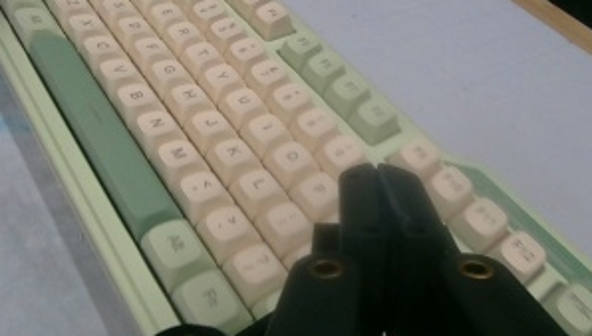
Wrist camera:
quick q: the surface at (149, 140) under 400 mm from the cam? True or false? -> true
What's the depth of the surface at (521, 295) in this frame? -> 61 mm
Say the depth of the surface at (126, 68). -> 202 mm
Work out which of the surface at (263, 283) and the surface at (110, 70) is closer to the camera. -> the surface at (263, 283)
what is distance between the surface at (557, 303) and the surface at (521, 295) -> 103 mm
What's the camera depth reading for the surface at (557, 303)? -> 141 mm
